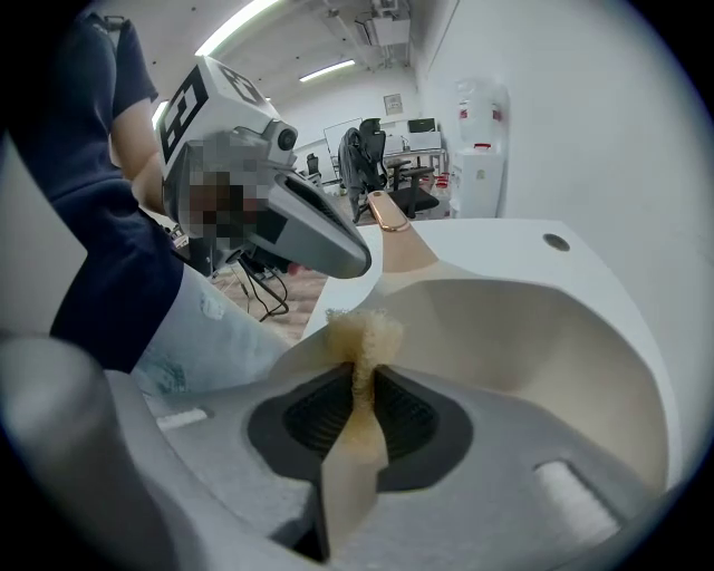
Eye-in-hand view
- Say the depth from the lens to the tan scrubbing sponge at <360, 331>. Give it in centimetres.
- The tan scrubbing sponge at <360, 331> sits about 11.1 centimetres away.
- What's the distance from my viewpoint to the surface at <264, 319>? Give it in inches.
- Roughly 55.6 inches.
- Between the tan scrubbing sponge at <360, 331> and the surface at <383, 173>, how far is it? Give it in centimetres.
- I get 222.9 centimetres.
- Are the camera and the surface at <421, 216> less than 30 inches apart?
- no
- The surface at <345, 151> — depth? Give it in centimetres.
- Estimated at 109.4 centimetres.
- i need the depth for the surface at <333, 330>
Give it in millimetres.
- It's about 116 millimetres away.
